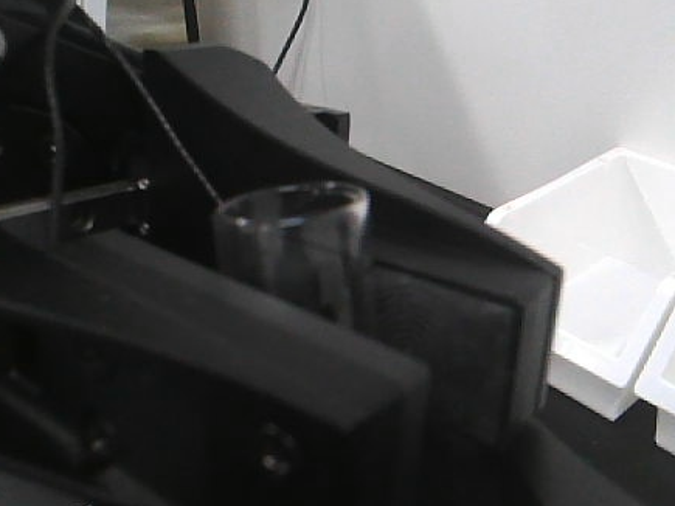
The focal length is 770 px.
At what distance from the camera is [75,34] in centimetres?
13.7

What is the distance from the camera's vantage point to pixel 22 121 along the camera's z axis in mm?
139

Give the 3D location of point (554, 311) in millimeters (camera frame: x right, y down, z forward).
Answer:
(28, 8, 102)

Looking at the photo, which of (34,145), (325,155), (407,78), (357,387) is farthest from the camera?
(407,78)

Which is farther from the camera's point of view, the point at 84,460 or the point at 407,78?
the point at 407,78

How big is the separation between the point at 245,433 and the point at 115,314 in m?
0.020

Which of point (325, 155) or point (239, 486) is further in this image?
point (325, 155)

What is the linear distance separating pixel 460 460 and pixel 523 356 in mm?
15

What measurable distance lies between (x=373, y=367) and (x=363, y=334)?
2.8 cm

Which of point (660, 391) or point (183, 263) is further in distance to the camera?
point (660, 391)

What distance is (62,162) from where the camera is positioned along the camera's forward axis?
145 mm

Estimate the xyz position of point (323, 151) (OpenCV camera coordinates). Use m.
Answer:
(-0.002, -0.016, 0.120)

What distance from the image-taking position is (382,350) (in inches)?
3.06

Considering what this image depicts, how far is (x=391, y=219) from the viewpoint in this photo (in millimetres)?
107

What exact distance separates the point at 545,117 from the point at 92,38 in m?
0.693

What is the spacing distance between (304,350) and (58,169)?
8.9cm

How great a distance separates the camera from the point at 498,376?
95 mm

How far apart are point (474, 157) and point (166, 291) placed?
2.652 feet

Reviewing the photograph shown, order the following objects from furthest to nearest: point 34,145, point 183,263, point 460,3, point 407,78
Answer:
point 407,78 → point 460,3 → point 34,145 → point 183,263

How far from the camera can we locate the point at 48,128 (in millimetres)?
142

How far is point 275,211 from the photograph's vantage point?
94 mm

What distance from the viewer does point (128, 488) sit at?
0.273ft

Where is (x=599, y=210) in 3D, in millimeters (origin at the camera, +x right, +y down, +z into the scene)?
(243, -40, 719)
